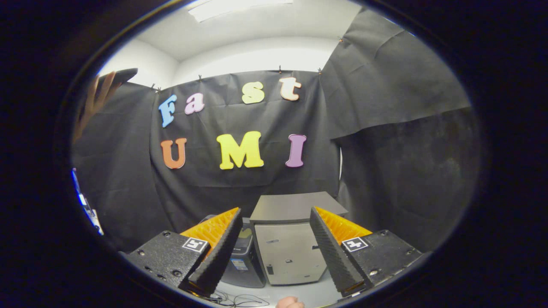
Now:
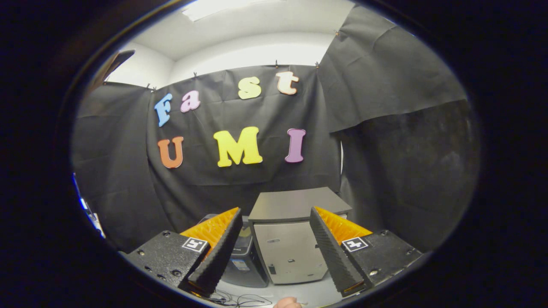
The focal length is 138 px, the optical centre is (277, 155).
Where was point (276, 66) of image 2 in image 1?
[279, 71]
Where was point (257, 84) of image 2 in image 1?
[261, 89]
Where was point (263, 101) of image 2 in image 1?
[265, 106]
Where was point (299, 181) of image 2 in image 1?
[298, 185]
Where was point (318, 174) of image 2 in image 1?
[317, 179]
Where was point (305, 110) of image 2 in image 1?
[306, 116]
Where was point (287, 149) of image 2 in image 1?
[287, 154]
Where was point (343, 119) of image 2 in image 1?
[343, 126]
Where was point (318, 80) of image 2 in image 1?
[320, 86]
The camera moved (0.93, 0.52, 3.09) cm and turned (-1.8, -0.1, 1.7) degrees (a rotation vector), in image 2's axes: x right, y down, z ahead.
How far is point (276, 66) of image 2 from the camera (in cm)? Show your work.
In image 1: (279, 71)
Lens distortion: too large to triangulate
Estimated depth: about 102.4 cm
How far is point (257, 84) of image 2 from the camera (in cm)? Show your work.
In image 1: (261, 89)
Lens distortion: too large to triangulate
Estimated depth: about 101.4 cm
